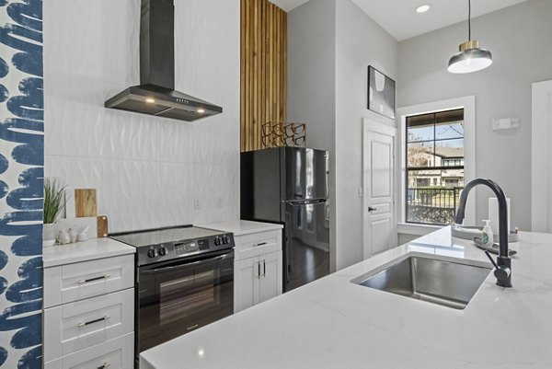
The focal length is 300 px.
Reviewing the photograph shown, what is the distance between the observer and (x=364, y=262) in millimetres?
1430

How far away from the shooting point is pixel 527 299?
99 centimetres

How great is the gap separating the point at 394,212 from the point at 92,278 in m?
4.10

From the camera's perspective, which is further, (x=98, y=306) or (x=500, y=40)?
(x=500, y=40)

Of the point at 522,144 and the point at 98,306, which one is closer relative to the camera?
the point at 98,306

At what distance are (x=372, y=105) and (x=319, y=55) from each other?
1036 mm

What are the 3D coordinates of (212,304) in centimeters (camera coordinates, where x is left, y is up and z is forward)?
(44, -83, 211)

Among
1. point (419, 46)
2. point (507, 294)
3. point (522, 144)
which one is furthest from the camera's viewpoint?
point (419, 46)

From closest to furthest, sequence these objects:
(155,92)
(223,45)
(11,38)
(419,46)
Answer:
1. (11,38)
2. (155,92)
3. (223,45)
4. (419,46)

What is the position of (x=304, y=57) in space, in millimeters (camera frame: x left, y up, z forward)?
(-356, 1559, 3734)

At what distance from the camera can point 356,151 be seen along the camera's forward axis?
3.80 m

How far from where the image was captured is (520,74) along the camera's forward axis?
3.70 m

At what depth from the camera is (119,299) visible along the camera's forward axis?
1704 mm

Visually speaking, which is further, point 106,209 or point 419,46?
point 419,46

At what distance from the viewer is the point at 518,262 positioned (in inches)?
57.2

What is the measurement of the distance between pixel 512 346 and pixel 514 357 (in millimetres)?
54

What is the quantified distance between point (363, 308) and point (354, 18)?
3.81 meters

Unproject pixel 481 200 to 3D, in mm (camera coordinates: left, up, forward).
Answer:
(-2679, -204, 3961)

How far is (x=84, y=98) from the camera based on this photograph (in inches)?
84.4

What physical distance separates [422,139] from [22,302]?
4.86 m

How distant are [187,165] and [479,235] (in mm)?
2305

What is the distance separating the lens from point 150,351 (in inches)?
26.5

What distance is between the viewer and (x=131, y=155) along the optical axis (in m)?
2.39
